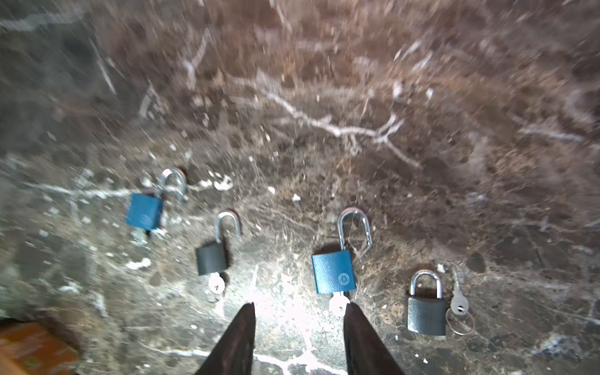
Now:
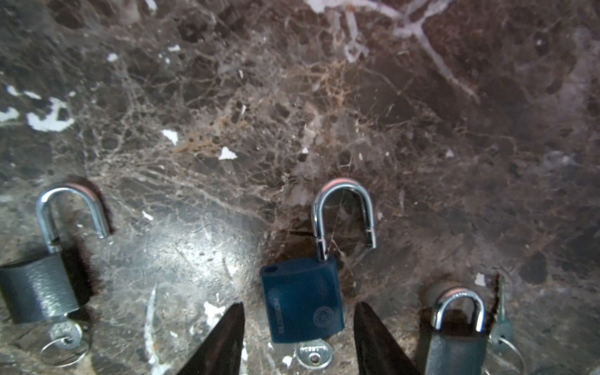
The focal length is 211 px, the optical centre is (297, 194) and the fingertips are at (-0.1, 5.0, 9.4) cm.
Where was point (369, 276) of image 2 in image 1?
[371, 262]
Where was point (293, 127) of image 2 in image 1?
[327, 184]
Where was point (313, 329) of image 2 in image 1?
[338, 285]
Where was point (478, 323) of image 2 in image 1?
[438, 292]
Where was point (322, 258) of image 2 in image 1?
[342, 248]
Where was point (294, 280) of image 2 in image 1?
[328, 258]
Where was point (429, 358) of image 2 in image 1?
[409, 313]
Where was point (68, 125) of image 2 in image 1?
[230, 187]
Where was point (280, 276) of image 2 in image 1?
[320, 256]
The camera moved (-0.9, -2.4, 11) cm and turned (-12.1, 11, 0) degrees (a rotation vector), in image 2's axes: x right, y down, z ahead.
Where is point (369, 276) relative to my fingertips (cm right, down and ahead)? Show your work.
Match in image 1: (371, 262)
Lens distortion: small
With the camera's turn undone = (371, 262) rotated by (12.1, -11, 0) degrees = (326, 213)
Shift in y = 213 - 276 = -63 px
Pixels from centre = 213 - 194 = 19 px
Depth = (focal length * move down - pixels from centre * move ahead) / shift = (211 * (-2.4) - 19 * 11) / (-63) = (-506.4 - 209) / (-63) = -715.4 / (-63) = 11.4 cm
Right of the camera ≈ 3.9 cm
Down from the camera ≈ 4.1 cm
From the fingertips = (right, down, depth) - fingertips = (3.9, 4.1, 11.4) - (-0.1, 5.0, 9.4) = (4.0, -0.9, 2.0) cm
Between the fingers? no
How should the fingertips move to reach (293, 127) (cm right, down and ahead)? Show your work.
Match in image 1: (327, 184)
Lens distortion: small
With the camera's turn undone = (327, 184) rotated by (12.1, -11, 0) degrees = (286, 138)
Shift in y = 138 - 127 = 11 px
Pixels from centre = 138 - 194 = -56 px
Depth = (focal length * move down - pixels from centre * move ahead) / shift = (211 * (-2.4) - (-56) * 11) / 11 = (-506.4 - (-616)) / 11 = 109.6 / 11 = 10.0 cm
Right of the camera ≈ -0.2 cm
Down from the camera ≈ -3.0 cm
From the fingertips = (right, down, depth) - fingertips = (-0.2, -3.0, 10.0) - (-0.1, 5.0, 9.4) = (-0.1, -8.0, 0.6) cm
Between the fingers? no
